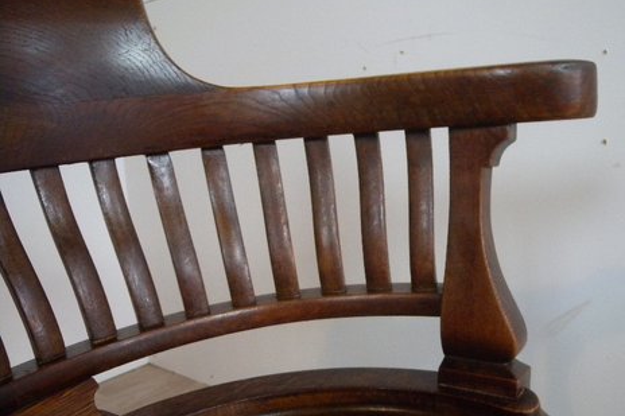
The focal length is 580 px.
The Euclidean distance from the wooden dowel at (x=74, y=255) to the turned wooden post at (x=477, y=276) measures 0.305 meters.
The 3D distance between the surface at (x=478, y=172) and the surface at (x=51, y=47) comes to 0.316 meters.
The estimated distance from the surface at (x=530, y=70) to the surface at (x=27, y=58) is 0.344 meters.
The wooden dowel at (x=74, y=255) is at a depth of 0.441 meters.
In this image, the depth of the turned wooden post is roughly 0.440 meters.
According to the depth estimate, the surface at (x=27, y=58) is 0.403 meters from the camera.
